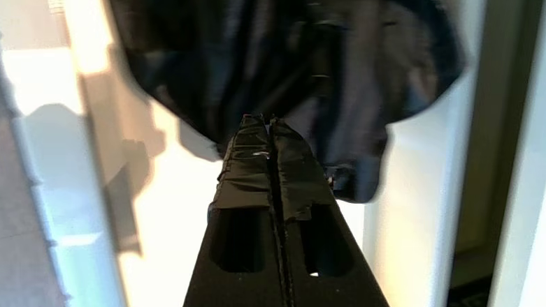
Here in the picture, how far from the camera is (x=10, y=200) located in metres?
0.511

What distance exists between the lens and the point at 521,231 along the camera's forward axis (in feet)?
0.758

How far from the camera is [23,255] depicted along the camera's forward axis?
542 millimetres

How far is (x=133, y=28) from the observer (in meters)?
0.206

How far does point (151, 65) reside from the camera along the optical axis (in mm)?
210

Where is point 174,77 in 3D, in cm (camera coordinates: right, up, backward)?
(-4.7, 3.6, -21.1)

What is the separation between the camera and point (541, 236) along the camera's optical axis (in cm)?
22.8

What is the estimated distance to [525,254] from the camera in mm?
234

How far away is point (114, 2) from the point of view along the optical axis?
7.93 inches

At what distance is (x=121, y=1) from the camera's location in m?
0.201

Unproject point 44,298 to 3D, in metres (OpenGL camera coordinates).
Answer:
(-0.308, -0.195, -0.575)

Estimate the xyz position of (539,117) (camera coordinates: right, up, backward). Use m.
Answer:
(0.117, 0.016, -0.212)
